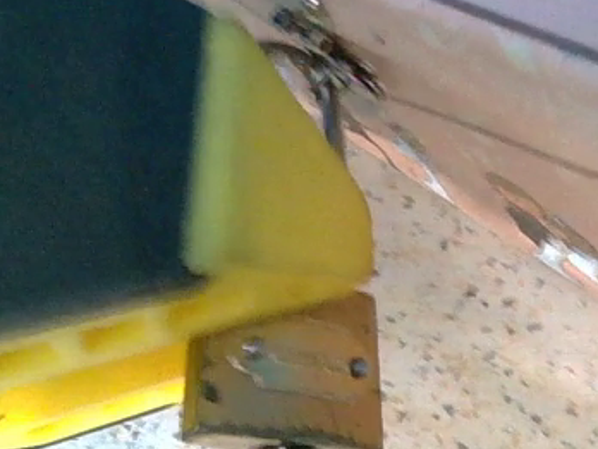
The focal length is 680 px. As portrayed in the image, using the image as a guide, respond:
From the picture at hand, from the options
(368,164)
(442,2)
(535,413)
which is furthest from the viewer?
(368,164)

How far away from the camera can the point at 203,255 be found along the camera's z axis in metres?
0.066

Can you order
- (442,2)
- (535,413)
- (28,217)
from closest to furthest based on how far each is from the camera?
(28,217) < (442,2) < (535,413)

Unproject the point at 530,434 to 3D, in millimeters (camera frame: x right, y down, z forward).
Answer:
(48, 43, 138)

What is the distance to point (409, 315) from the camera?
0.164m

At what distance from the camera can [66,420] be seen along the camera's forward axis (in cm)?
9.9

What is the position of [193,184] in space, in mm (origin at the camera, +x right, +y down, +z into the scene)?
(-11, -4, 70)

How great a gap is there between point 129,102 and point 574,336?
0.363ft

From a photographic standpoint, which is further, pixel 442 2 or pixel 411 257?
pixel 411 257

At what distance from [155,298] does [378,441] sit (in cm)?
4.1

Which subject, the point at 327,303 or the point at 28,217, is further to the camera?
the point at 327,303

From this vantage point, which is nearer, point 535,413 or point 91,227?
point 91,227

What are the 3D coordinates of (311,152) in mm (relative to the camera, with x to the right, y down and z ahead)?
(2, -9, 87)

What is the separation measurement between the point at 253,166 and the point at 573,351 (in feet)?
0.319

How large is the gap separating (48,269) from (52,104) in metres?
0.018

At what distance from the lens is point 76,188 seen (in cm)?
6.6

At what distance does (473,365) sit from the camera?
0.150 m

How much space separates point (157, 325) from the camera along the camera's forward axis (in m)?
0.076

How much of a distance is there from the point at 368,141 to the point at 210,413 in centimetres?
11.1

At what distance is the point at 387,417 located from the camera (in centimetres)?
15.4

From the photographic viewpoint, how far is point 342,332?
91 millimetres

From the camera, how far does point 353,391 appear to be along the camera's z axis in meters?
0.088

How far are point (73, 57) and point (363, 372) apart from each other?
53 millimetres
